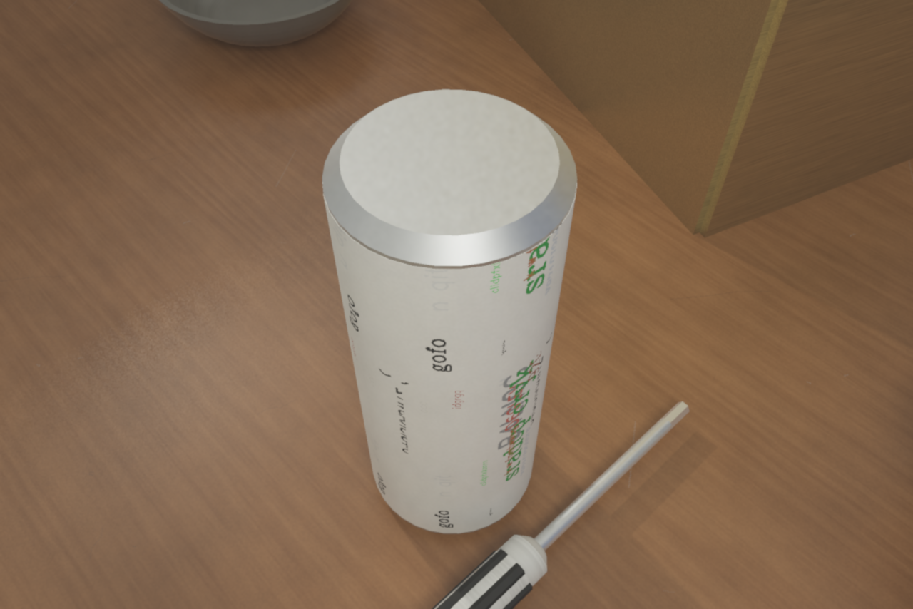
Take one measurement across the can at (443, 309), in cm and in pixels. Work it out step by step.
Actual size ≈ 5.0 cm
Opposite edges: (341, 293), (554, 327)
Size in pixels = sqrt((554 - 341)^2 + (327 - 293)^2) = 216 px
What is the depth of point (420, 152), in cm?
16.3
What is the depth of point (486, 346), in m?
0.171
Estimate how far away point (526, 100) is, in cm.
39.0
